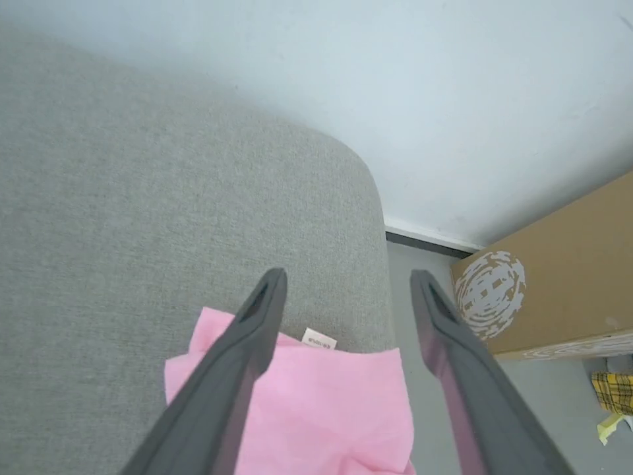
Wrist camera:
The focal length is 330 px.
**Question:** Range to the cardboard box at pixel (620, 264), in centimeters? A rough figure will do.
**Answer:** 46

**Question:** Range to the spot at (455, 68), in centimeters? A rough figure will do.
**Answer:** 42

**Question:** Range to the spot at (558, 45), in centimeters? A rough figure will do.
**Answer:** 38

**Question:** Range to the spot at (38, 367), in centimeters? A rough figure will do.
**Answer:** 19

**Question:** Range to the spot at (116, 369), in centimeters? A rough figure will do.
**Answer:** 20

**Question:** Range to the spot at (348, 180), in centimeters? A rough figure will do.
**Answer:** 38

